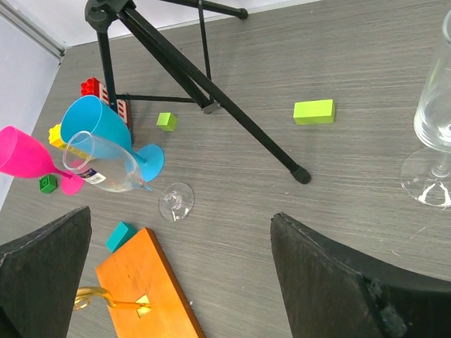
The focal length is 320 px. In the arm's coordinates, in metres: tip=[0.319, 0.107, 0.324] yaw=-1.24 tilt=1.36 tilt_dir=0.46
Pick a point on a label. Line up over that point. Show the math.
Label: pixel (93, 177)
Where the gripper would land: (310, 289)
Gap right in the image ≈ -0.185 m
Gap up in the image ≈ 0.113 m
Image right, in the arm's axes = (cos(yaw), sin(yaw)) = (cos(-1.24), sin(-1.24)) = (0.325, -0.946)
Image up, in the arm's axes = (-sin(yaw), cos(yaw)) = (0.946, 0.325)
Move = gap right * image right + gap up * image up = -0.185 * (0.325, -0.946) + 0.113 * (0.946, 0.325) = (0.047, 0.212) m
Target = tip + move = (0.319, 0.107) + (0.047, 0.212) = (0.366, 0.319) m
Length of the move = sqrt(0.047^2 + 0.212^2) = 0.217 m
Lined up before the move (within 0.02 m)? 0.217 >= 0.02, so no
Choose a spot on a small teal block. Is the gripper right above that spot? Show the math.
Small teal block: pixel (126, 231)
Where the gripper would land: (310, 289)
Gap right in the image ≈ -0.274 m
Gap up in the image ≈ 0.106 m
Image right, in the arm's axes = (cos(yaw), sin(yaw)) = (cos(-1.24), sin(-1.24)) = (0.325, -0.946)
Image up, in the arm's axes = (-sin(yaw), cos(yaw)) = (0.946, 0.325)
Move = gap right * image right + gap up * image up = -0.274 * (0.325, -0.946) + 0.106 * (0.946, 0.325) = (0.011, 0.294) m
Target = tip + move = (0.319, 0.107) + (0.011, 0.294) = (0.330, 0.401) m
Length of the move = sqrt(0.011^2 + 0.294^2) = 0.294 m
Lined up (within 0.02 m)? 0.294 >= 0.02, so no
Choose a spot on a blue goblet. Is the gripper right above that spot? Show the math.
Blue goblet: pixel (88, 116)
Where the gripper would land: (310, 289)
Gap right in the image ≈ -0.265 m
Gap up in the image ≈ 0.259 m
Image right, in the arm's axes = (cos(yaw), sin(yaw)) = (cos(-1.24), sin(-1.24)) = (0.325, -0.946)
Image up, in the arm's axes = (-sin(yaw), cos(yaw)) = (0.946, 0.325)
Move = gap right * image right + gap up * image up = -0.265 * (0.325, -0.946) + 0.259 * (0.946, 0.325) = (0.159, 0.335) m
Target = tip + move = (0.319, 0.107) + (0.159, 0.335) = (0.478, 0.442) m
Length of the move = sqrt(0.159^2 + 0.335^2) = 0.371 m
Lined up (within 0.02 m)? 0.371 >= 0.02, so no
